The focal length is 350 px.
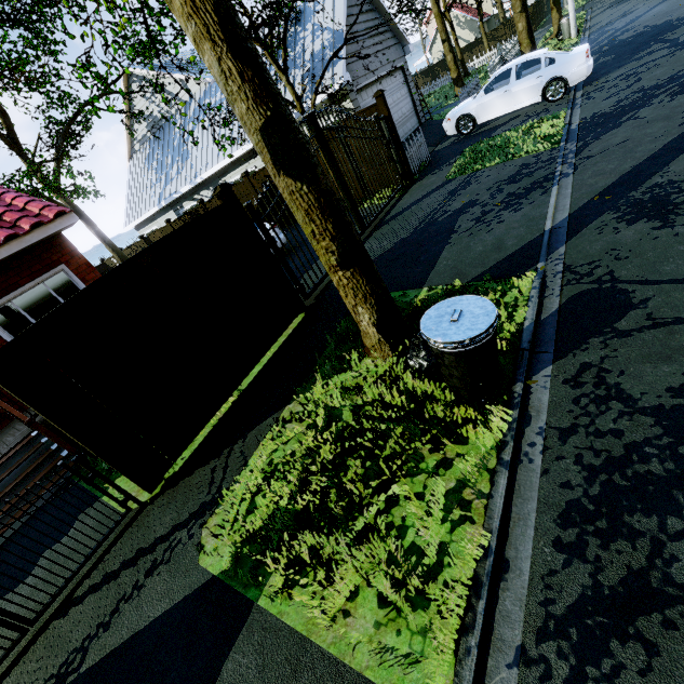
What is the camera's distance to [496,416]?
3.18 metres

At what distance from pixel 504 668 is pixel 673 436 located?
1.93 meters

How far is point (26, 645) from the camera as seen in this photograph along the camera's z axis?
362 centimetres

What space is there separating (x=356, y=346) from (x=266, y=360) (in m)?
1.92

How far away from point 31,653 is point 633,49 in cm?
1985

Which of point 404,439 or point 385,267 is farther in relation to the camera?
point 385,267

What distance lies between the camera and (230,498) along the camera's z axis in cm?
361

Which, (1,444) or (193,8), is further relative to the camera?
(1,444)

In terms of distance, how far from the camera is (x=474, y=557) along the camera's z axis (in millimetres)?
2393

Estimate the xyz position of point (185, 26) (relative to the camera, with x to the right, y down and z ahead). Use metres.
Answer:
(-1.30, -2.62, 2.89)

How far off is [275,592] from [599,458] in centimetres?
267

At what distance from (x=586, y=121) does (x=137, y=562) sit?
12.1 metres

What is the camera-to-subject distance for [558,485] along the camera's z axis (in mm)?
2578

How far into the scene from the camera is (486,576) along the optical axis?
7.58 feet

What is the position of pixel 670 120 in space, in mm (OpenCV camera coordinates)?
(5958, -4013, 6248)

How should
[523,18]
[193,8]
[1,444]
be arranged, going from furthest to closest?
1. [523,18]
2. [1,444]
3. [193,8]

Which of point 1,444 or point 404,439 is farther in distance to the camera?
point 1,444

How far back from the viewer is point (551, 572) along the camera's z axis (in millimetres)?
2213

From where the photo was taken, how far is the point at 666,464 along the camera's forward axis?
235 centimetres

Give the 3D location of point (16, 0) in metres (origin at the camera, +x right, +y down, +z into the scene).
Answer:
(-13.48, -14.15, 14.43)

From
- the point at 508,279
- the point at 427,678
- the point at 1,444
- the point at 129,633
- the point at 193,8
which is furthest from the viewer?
the point at 1,444

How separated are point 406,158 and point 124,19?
24.3 ft

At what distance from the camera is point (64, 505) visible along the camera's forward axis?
532 centimetres
